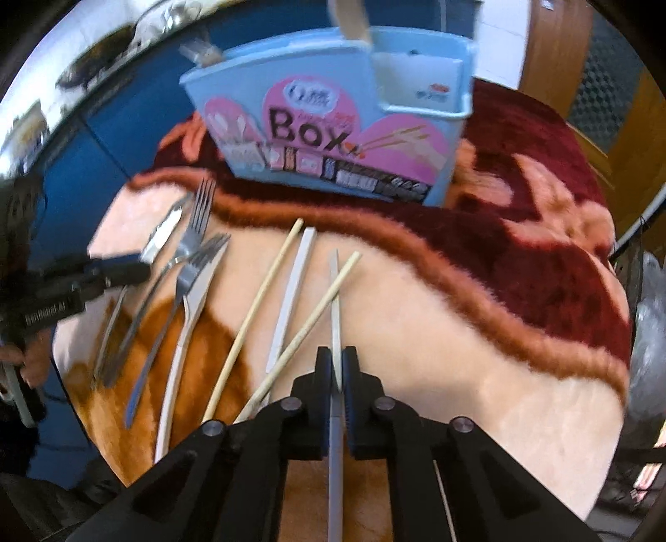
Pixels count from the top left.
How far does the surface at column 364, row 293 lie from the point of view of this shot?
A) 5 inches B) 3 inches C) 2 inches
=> A
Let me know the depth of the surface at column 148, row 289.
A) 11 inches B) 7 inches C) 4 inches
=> B
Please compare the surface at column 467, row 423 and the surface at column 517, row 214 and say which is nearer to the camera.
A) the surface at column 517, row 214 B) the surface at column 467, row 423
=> B
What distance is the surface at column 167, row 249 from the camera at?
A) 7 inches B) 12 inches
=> A
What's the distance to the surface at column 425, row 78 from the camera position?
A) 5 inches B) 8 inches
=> A
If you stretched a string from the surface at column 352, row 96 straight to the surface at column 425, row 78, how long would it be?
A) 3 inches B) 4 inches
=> A
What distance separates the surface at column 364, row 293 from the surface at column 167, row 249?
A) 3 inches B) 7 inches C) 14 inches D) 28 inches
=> B
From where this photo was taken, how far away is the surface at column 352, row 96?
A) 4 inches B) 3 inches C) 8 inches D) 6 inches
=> A
